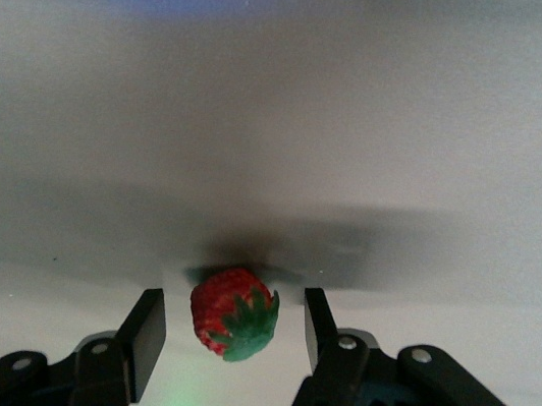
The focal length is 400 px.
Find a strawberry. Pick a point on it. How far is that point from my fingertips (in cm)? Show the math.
Where the fingertips would meet: pixel (234, 306), depth ≈ 16.4 cm
Strawberry: pixel (233, 306), depth ≈ 13.9 cm
Forward = object depth - fingertip depth = 13.9 - 16.4 = -2.5 cm
Right of the fingertips ≈ 0.1 cm
Down from the fingertips ≈ -0.9 cm
Straight-line distance = √(forward² + right² + down²) = √((-2.5)² + 0.1² + (-0.9)²) = 2.7 cm
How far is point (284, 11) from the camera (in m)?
0.092
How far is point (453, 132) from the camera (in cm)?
10.6
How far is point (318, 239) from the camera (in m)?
0.139
